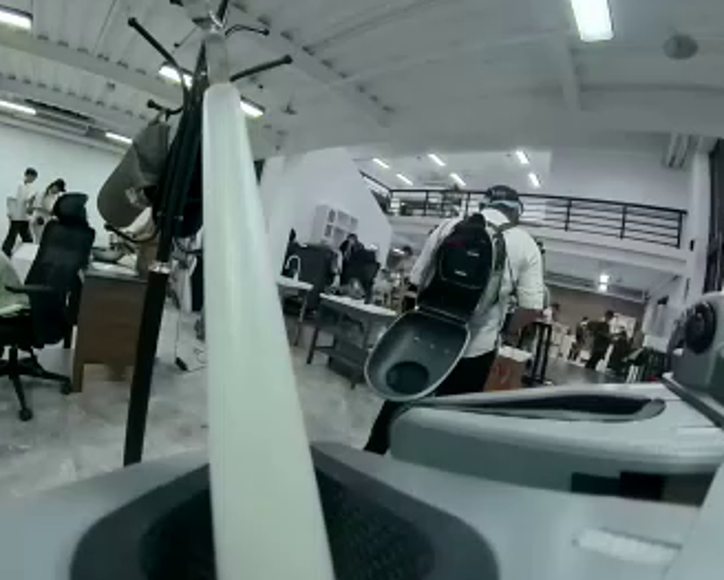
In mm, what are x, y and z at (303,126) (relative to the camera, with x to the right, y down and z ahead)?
(-724, -2261, 4275)

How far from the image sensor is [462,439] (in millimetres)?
96

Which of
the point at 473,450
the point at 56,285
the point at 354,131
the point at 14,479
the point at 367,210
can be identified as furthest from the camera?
the point at 367,210

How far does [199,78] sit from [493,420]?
84.9cm

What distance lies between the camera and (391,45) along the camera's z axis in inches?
94.51

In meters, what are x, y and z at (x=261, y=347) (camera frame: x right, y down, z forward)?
(-0.027, 0.016, 0.087)

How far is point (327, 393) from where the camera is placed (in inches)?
113.03

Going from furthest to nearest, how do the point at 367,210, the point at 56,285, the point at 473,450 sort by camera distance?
1. the point at 367,210
2. the point at 56,285
3. the point at 473,450

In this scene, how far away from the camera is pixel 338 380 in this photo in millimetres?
3312

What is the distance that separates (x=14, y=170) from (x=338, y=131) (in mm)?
5254

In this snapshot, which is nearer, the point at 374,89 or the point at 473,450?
the point at 473,450

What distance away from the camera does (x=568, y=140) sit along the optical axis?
3264 mm

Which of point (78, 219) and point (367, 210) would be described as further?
point (367, 210)

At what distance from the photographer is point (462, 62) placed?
2483 mm

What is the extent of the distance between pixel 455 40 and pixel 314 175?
3134 mm

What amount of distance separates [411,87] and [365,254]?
7.310 ft

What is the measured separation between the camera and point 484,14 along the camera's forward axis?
1.885 m

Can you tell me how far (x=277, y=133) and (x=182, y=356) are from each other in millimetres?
3584

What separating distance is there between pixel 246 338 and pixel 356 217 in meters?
5.368

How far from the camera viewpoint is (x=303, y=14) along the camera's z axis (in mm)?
2104

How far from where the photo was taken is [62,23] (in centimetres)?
182.7

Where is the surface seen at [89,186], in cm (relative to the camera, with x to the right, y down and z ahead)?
(-438.4, -176.6, 414.2)

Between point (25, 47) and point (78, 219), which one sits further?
point (25, 47)
